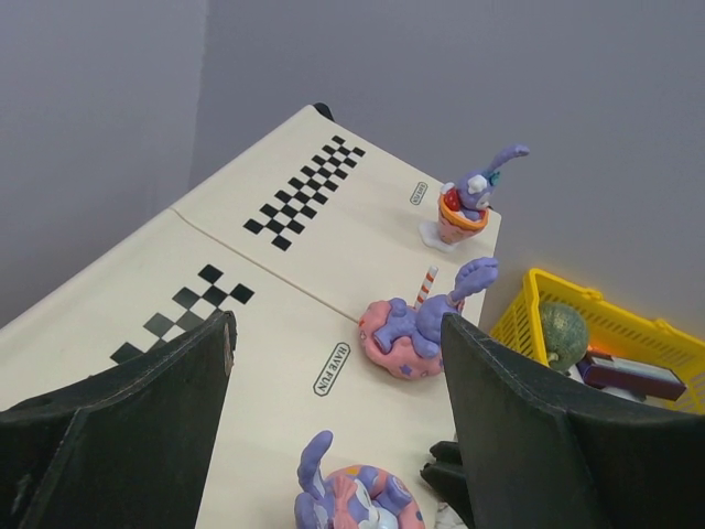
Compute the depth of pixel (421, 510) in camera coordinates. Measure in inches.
About 9.1 in.
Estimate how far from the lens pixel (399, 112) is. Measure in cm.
Around 63.8 cm.
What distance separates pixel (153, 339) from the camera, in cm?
Approximately 24.1 cm.
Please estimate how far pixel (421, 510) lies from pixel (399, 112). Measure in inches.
I get 21.5 in.
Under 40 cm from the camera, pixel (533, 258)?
no
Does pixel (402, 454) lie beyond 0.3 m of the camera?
no
